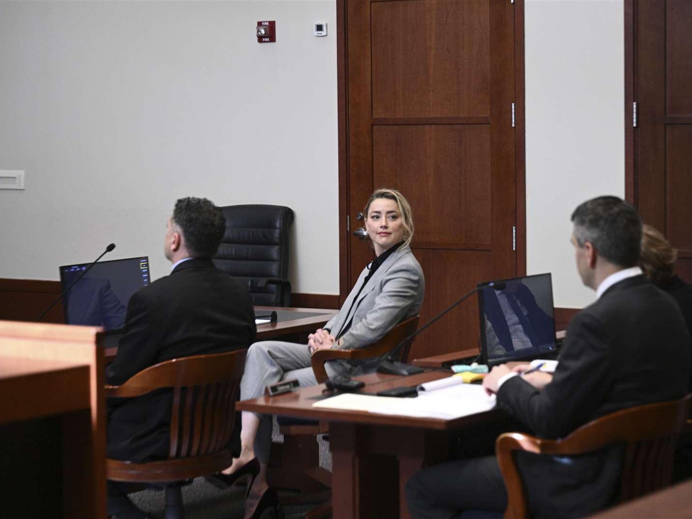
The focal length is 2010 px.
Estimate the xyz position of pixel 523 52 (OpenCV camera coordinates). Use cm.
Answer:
(94, -110, 1063)

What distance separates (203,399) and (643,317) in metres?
1.96

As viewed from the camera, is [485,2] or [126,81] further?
[126,81]

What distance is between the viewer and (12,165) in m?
14.0

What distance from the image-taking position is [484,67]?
1089 cm

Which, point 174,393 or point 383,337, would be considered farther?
point 383,337

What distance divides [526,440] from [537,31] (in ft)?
20.6

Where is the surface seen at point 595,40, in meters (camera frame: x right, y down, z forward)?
(1.27, -1.12, 10.23)

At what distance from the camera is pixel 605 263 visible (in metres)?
4.66

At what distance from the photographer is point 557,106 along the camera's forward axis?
413 inches

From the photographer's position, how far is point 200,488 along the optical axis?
820 cm

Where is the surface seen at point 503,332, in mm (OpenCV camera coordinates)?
(478, 221, 6094)

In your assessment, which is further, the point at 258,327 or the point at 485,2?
the point at 485,2

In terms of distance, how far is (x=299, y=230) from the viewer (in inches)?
475

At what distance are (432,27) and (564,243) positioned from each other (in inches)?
59.3

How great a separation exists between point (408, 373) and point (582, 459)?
1513mm

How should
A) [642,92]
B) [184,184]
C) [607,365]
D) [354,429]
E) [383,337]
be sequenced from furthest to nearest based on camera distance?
[184,184], [642,92], [383,337], [354,429], [607,365]

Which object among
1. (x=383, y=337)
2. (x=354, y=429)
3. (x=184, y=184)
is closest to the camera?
(x=354, y=429)

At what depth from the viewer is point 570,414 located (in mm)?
4407

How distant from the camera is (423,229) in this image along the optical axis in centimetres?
1139

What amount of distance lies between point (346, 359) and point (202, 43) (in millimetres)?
5443

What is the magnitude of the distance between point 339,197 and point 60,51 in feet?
9.07

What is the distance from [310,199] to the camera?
39.3 ft
